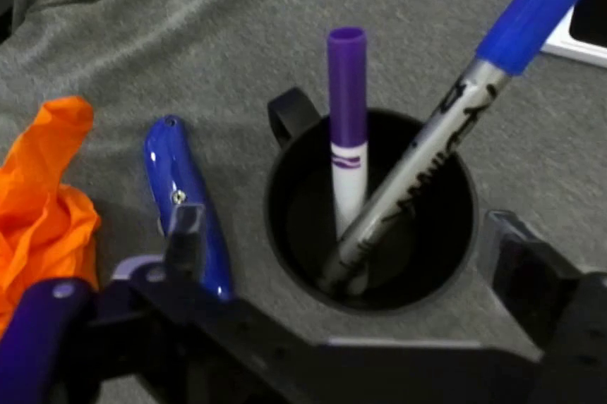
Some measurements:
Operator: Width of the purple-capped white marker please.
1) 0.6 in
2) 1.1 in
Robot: 1)
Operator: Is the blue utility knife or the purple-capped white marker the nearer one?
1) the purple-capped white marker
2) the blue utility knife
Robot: 1)
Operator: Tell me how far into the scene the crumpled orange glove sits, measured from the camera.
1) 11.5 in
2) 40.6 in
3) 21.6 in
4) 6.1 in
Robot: 1)
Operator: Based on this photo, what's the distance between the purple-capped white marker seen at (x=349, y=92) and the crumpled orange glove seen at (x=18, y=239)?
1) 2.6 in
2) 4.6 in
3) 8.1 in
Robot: 3)
